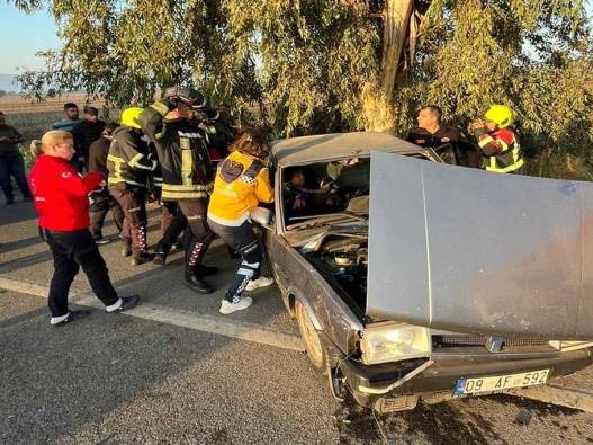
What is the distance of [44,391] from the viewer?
3.00 m

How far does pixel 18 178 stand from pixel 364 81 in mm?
6764

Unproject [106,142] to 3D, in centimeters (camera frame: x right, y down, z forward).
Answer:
(-251, -106, 580)

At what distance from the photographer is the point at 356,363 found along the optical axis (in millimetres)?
2309

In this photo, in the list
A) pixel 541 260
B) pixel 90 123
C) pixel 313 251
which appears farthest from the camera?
pixel 90 123

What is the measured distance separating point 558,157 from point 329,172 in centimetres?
579

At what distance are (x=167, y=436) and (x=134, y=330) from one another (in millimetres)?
1421

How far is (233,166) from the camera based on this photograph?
3.58 meters

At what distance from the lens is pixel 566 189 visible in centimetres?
241

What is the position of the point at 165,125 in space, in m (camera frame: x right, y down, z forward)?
(-1.35, -1.00, 4.53)

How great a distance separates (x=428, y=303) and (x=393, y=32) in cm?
578

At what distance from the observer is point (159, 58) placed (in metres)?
6.32

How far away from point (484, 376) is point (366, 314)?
71 centimetres

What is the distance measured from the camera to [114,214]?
232 inches

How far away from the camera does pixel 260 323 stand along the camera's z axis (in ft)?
12.3

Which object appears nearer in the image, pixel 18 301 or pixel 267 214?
pixel 267 214

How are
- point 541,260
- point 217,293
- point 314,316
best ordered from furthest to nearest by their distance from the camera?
point 217,293 → point 314,316 → point 541,260

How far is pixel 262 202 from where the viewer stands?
3.75m

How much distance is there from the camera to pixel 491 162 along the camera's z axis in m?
4.71

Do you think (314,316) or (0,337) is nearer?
(314,316)

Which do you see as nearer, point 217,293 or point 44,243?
point 217,293

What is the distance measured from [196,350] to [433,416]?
1.81 m

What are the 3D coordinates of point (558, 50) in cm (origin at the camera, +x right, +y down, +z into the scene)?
(452, -297, 724)
